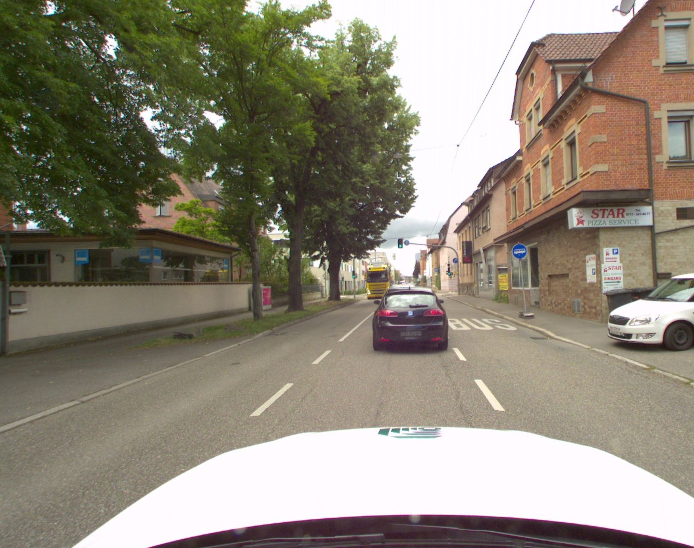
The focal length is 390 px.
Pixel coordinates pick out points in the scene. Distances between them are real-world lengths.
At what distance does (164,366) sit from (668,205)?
1446 centimetres

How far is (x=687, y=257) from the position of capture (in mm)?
10545

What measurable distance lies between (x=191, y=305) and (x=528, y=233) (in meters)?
16.3

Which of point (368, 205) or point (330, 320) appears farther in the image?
point (368, 205)

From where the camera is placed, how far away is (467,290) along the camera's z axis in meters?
37.7

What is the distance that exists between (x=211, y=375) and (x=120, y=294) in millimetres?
8865

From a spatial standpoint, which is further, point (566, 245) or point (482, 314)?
point (482, 314)

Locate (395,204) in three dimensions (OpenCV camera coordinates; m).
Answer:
(3.92, -5.24, 29.58)

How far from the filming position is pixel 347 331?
12.9m

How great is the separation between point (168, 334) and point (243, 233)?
4.80 metres

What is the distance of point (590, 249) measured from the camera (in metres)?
11.6

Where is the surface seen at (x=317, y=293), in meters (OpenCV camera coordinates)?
(-2.90, 2.15, 42.86)

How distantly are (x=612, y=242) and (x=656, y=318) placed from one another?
505cm

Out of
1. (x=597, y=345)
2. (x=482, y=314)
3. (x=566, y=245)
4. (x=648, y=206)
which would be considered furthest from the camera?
(x=482, y=314)

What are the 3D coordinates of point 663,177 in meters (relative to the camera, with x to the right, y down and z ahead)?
(9.96, -3.01, 10.79)

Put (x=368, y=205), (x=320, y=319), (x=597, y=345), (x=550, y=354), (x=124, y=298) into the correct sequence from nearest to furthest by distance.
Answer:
1. (x=550, y=354)
2. (x=597, y=345)
3. (x=124, y=298)
4. (x=320, y=319)
5. (x=368, y=205)

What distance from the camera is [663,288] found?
790 cm

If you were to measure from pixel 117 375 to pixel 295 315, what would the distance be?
10704 mm

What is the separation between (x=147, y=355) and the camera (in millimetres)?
10245

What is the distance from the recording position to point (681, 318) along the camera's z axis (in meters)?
6.75

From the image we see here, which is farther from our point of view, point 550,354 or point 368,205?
point 368,205

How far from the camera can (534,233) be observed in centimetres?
1699

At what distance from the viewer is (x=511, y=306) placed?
19.5 meters
